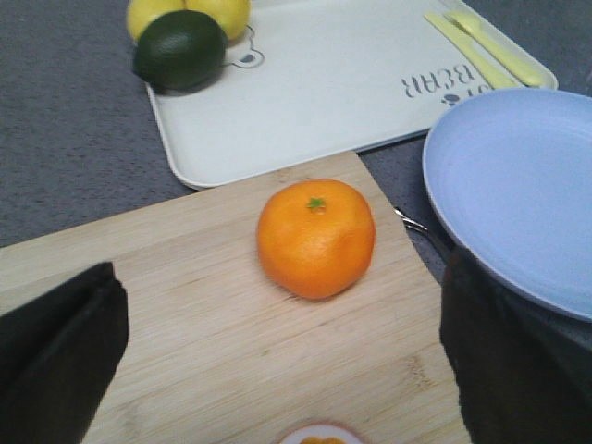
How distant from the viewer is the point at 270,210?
0.273 meters

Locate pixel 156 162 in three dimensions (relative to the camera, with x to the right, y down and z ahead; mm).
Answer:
(-116, -33, 378)

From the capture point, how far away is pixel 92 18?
52.0 cm

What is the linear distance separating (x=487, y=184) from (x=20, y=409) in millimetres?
365

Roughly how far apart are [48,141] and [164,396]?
25.3 cm

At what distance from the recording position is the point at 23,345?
0.068 meters

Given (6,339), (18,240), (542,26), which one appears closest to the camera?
(6,339)

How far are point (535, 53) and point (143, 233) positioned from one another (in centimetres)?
44.8

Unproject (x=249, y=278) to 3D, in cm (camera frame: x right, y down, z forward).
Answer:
(-3.1, 5.0, 29.4)

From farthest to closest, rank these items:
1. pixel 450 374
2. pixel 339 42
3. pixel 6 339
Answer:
pixel 339 42 → pixel 450 374 → pixel 6 339

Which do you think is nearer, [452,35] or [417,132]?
[417,132]

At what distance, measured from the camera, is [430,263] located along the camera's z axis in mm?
322

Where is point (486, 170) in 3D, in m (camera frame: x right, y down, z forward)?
(0.158, -0.026, 0.380)

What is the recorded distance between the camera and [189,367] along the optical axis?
257 mm

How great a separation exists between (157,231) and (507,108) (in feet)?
1.026

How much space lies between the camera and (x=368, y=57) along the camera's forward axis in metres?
0.480

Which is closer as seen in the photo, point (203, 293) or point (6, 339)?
point (6, 339)

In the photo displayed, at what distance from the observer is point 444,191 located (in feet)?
1.177

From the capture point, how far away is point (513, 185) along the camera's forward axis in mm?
371

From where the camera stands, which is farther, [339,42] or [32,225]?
[339,42]

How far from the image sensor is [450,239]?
336mm

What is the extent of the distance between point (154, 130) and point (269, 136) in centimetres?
10.3

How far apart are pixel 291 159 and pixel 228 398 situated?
197 mm
